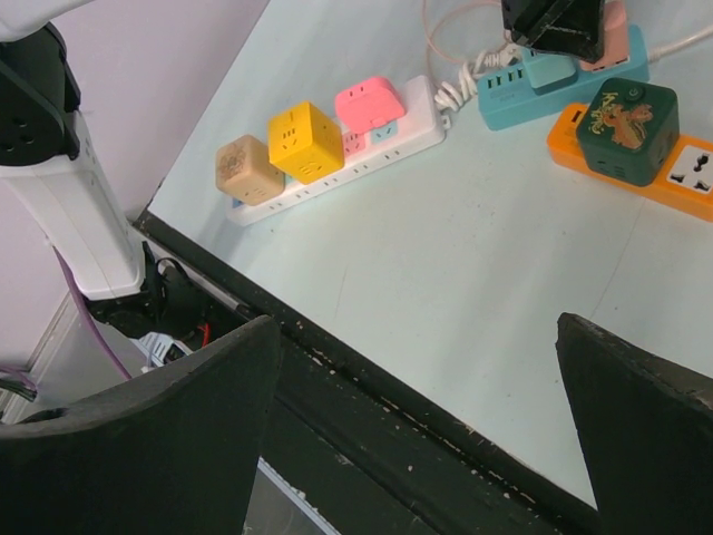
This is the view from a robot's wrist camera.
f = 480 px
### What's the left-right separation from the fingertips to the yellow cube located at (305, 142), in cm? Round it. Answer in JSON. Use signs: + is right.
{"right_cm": -12}

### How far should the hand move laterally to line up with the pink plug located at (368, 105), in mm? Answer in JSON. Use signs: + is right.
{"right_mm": -54}

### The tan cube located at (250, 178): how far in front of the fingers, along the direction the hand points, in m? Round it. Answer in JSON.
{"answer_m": 0.34}

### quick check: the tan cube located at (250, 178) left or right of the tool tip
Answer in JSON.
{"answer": "left"}

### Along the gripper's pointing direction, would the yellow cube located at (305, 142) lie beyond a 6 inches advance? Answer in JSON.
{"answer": true}

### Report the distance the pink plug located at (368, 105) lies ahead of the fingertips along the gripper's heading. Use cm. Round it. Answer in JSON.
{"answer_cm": 37}

